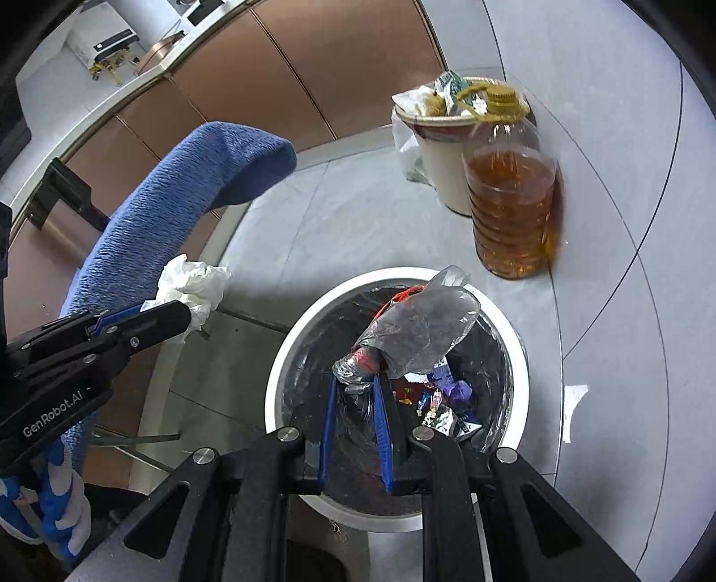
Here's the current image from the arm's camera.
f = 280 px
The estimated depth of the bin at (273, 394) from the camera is 268 millimetres.
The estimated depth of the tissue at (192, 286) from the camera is 134 millimetres.
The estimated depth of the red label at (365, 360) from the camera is 116 millimetres.
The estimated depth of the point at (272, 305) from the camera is 726 millimetres.
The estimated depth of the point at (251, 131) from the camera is 293 millimetres.
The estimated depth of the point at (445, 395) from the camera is 300 millimetres.
